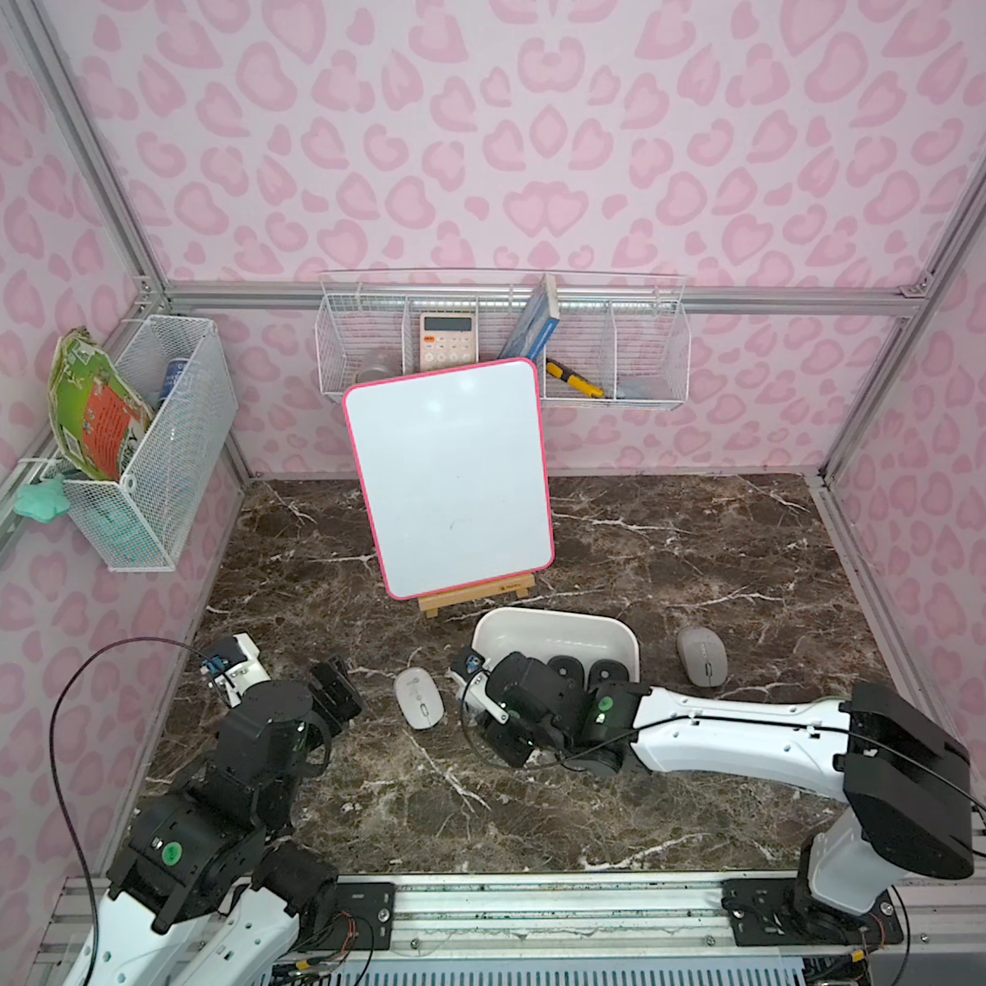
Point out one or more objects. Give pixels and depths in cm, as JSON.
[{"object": "blue book", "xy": [535, 326], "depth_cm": 89.2}, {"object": "green red snack bag", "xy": [97, 414], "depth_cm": 75.6}, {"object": "white mesh side basket", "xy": [145, 521], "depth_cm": 74.7}, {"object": "yellow utility knife", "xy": [578, 382], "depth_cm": 99.4}, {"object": "pink framed whiteboard", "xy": [447, 506], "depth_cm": 95.3}]
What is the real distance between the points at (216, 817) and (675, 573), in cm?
80.9
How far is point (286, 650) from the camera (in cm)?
98.8
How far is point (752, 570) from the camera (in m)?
1.084
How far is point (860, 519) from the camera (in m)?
1.191
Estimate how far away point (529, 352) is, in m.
0.903
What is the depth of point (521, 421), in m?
0.918
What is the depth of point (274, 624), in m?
1.021
